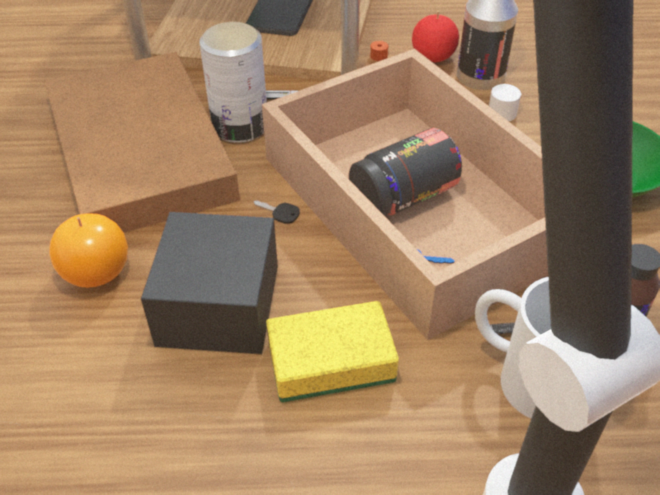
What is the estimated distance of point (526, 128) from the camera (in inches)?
35.61

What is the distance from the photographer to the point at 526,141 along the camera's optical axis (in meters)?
0.769

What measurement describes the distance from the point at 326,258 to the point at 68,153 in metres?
0.300

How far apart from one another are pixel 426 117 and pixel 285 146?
0.630 ft

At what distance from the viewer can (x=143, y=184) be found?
2.564 feet

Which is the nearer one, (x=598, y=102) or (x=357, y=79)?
(x=598, y=102)

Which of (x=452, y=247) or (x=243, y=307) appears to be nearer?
(x=243, y=307)

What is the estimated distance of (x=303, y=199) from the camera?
82.0 centimetres

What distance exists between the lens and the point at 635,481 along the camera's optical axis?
1.963 feet

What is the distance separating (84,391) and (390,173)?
0.346 metres

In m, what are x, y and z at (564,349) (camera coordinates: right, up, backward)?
(0.125, -0.054, -0.410)

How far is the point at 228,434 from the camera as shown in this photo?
2.061ft

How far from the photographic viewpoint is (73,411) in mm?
644

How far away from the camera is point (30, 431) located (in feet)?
2.070

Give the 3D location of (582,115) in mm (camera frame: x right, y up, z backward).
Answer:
(113, 59, -344)

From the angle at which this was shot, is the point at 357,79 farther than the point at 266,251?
Yes

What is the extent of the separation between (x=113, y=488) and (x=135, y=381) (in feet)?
0.323
